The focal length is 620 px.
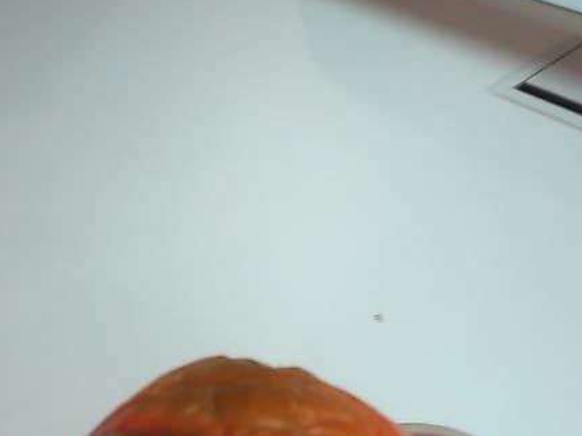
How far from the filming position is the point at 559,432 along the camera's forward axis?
24.4 centimetres

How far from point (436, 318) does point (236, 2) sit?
16.49 inches

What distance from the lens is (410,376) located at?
27.0cm

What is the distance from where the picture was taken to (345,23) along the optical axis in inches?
21.72

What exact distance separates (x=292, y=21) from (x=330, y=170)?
0.745ft

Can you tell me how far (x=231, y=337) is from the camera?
11.64 inches

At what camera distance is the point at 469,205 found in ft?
1.167

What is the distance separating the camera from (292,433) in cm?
7.8

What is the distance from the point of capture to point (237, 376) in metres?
0.092

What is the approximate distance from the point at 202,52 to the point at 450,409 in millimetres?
378

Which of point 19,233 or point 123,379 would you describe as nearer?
point 123,379

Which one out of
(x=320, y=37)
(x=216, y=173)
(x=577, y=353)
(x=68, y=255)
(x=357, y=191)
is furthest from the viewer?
(x=320, y=37)

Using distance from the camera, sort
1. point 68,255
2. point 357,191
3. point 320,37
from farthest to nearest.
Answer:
point 320,37 > point 357,191 > point 68,255

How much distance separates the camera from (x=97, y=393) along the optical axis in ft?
0.909

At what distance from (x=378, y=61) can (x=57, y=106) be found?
24.7 centimetres

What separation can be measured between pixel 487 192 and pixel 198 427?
1.028 feet

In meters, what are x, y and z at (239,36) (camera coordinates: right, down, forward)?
(-0.044, -0.156, 0.548)

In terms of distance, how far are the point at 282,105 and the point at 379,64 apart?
0.091 meters

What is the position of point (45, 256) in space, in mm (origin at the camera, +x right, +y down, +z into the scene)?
(-136, 22, 350)

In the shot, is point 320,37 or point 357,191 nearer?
point 357,191

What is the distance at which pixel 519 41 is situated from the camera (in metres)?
0.502

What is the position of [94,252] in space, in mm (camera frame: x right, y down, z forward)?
(-109, 20, 349)

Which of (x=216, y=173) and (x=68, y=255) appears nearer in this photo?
(x=68, y=255)
